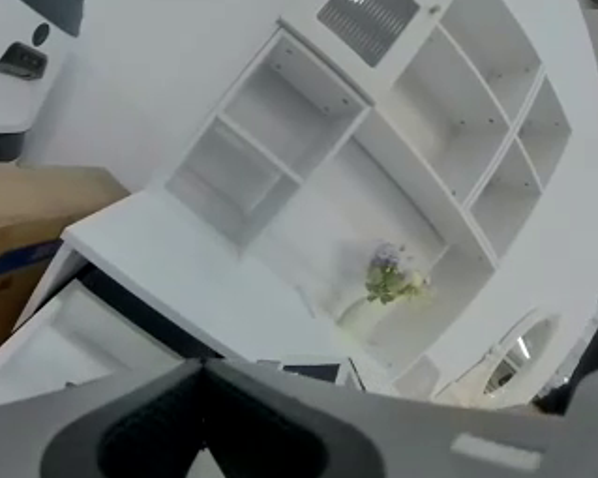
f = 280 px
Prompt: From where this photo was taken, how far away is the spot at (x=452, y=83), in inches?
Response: 32.8 in

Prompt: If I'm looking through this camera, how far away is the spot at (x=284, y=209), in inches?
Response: 26.6 in

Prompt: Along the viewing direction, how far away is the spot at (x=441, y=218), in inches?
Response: 38.6 in

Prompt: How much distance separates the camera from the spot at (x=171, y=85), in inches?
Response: 28.8 in

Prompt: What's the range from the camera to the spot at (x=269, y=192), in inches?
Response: 34.9 in

